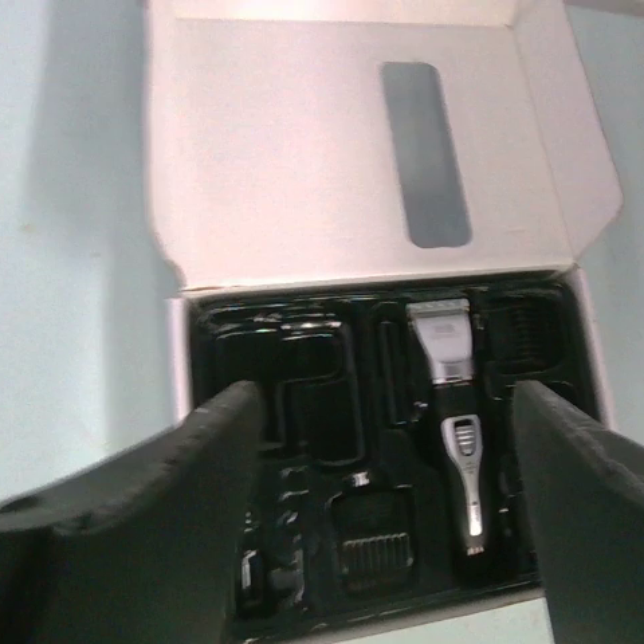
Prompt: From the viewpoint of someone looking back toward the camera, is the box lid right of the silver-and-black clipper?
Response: yes

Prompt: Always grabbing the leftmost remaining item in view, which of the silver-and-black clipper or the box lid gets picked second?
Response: the silver-and-black clipper

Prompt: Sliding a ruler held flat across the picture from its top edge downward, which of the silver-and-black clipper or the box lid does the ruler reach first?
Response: the box lid

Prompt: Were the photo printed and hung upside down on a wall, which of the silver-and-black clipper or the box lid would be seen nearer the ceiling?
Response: the silver-and-black clipper

